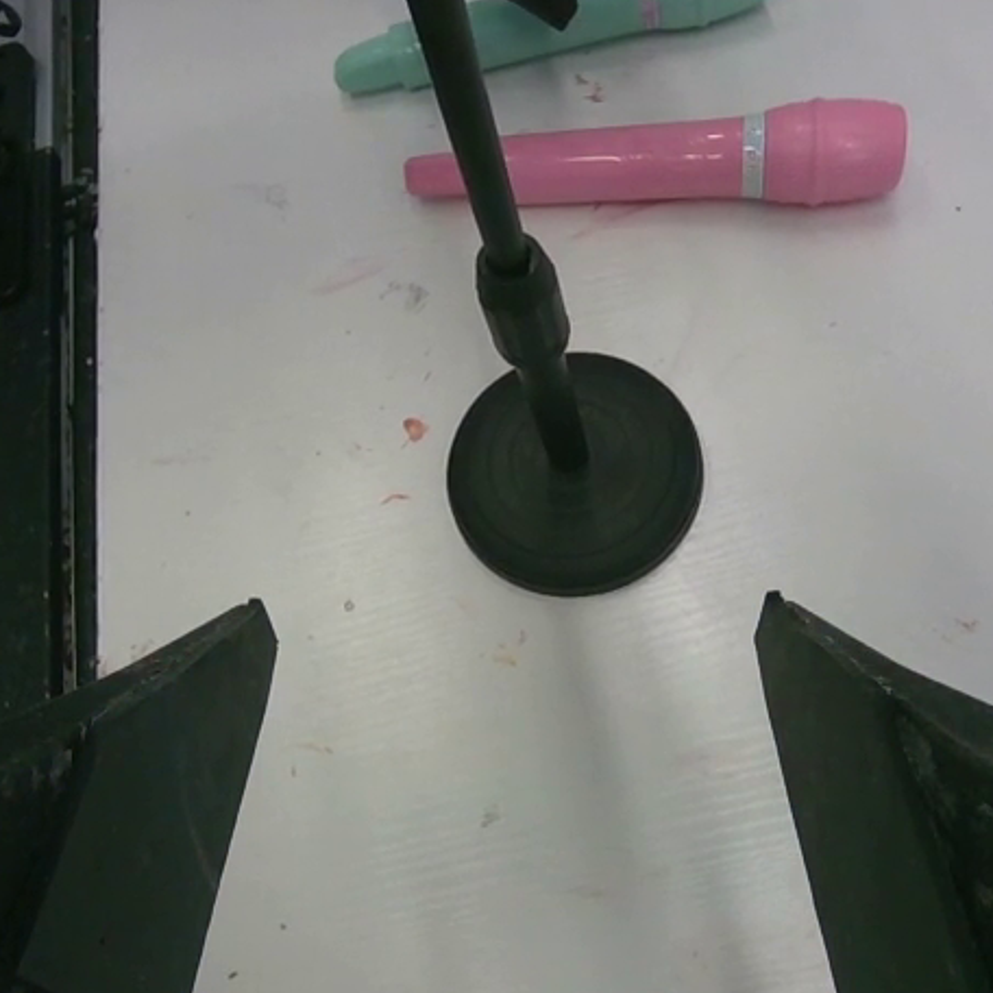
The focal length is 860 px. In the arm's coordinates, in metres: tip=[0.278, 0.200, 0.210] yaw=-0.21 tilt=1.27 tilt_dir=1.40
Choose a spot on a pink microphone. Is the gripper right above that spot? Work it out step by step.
Pink microphone: at (811, 153)
Where the gripper would land: (596, 759)
Offset right in the picture ≈ 0.105 m
Offset up in the picture ≈ 0.249 m
Picture right, in the arm's axes = (cos(yaw), sin(yaw)) = (cos(-0.21), sin(-0.21)) = (0.978, -0.208)
Picture up, in the arm's axes = (-sin(yaw), cos(yaw)) = (0.208, 0.978)
Move = offset right * picture right + offset up * picture up = 0.105 * (0.978, -0.208) + 0.249 * (0.208, 0.978) = (0.154, 0.222) m
Goal = tip + move = (0.278, 0.200) + (0.154, 0.222) = (0.432, 0.422) m
Distance to move = sqrt(0.154^2 + 0.222^2) = 0.270 m
Lined up (within 0.02 m)? 0.270 >= 0.02, so no
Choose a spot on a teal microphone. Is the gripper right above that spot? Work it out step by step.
Teal microphone: at (510, 38)
Where the gripper would land: (596, 759)
Offset right in the picture ≈ -0.032 m
Offset up in the picture ≈ 0.363 m
Picture right, in the arm's axes = (cos(yaw), sin(yaw)) = (cos(-0.21), sin(-0.21)) = (0.978, -0.208)
Picture up, in the arm's axes = (-sin(yaw), cos(yaw)) = (0.208, 0.978)
Move = offset right * picture right + offset up * picture up = -0.032 * (0.978, -0.208) + 0.363 * (0.208, 0.978) = (0.044, 0.362) m
Goal = tip + move = (0.278, 0.200) + (0.044, 0.362) = (0.322, 0.562) m
Distance to move = sqrt(0.044^2 + 0.362^2) = 0.365 m
Lined up (within 0.02 m)? 0.365 >= 0.02, so no
